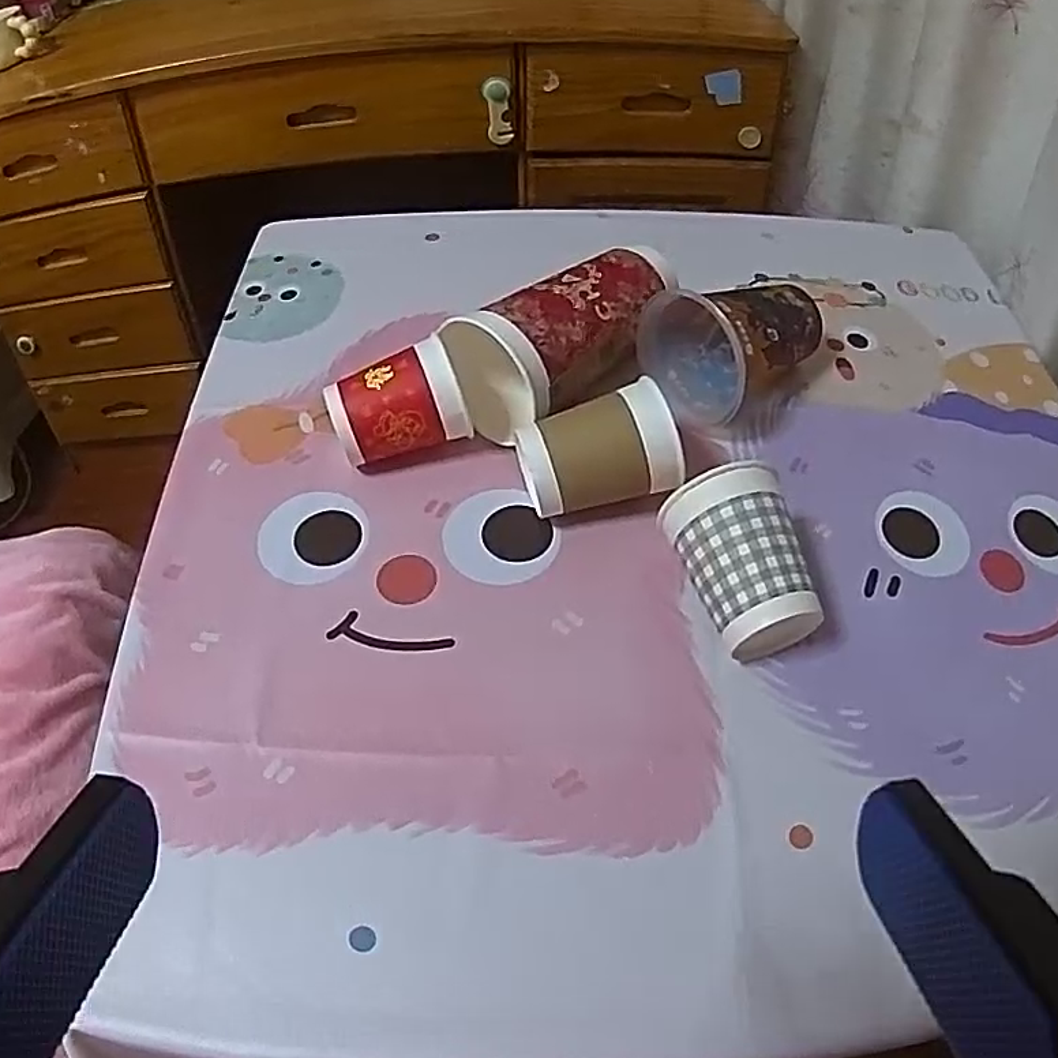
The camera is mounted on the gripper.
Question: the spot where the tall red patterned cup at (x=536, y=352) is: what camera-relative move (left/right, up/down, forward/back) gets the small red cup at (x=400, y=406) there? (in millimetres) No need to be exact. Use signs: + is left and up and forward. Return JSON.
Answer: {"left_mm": -91, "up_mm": 36, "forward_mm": -3}

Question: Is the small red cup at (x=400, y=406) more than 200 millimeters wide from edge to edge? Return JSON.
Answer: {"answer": false}

